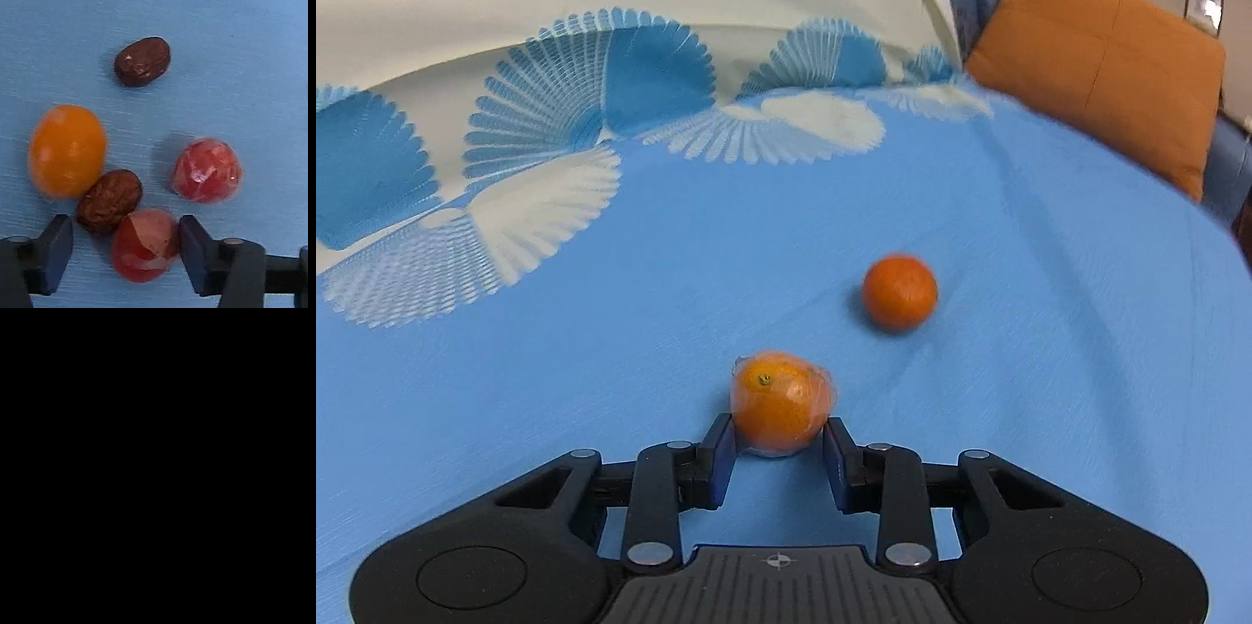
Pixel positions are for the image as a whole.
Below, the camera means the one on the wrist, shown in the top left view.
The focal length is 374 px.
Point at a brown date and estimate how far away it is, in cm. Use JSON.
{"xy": [109, 200], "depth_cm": 16.0}
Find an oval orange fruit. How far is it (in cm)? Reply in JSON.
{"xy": [67, 150], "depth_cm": 15.3}
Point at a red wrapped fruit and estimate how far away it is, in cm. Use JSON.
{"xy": [144, 245], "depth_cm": 13.9}
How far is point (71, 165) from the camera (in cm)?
15.3
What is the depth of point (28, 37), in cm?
19.4
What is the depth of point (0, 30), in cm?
19.2
